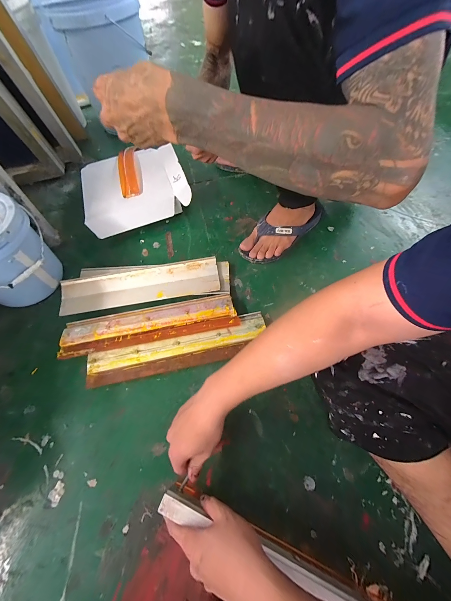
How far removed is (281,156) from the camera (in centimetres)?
24.8

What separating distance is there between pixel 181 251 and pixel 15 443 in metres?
0.567

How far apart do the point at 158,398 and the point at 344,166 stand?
1.634 ft

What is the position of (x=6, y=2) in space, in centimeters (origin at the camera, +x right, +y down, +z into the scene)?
(-64.5, -88.1, 66.1)

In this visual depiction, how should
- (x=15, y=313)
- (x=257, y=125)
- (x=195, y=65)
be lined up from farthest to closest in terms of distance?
(x=195, y=65) > (x=15, y=313) > (x=257, y=125)

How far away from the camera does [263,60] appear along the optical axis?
25.9 cm

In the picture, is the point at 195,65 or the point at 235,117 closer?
the point at 235,117

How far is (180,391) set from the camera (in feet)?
1.568

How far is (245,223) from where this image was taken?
683mm

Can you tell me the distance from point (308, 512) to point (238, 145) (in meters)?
0.558

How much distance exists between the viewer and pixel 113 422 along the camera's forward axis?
457 mm

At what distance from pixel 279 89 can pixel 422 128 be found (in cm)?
17.0

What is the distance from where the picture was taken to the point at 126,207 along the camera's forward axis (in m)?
0.670

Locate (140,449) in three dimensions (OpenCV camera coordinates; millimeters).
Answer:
(-164, 288, 433)

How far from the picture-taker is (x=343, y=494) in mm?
384

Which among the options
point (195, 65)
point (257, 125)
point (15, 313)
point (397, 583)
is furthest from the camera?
point (195, 65)

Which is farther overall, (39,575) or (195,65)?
(195,65)

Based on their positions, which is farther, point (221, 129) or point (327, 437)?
point (327, 437)

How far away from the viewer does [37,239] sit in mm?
530

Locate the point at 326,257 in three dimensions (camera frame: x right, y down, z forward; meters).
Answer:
(0.275, -0.118, 0.615)

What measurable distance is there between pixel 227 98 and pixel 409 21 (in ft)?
0.543

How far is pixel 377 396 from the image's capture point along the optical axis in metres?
0.313

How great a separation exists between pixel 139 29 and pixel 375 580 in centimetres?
151.9
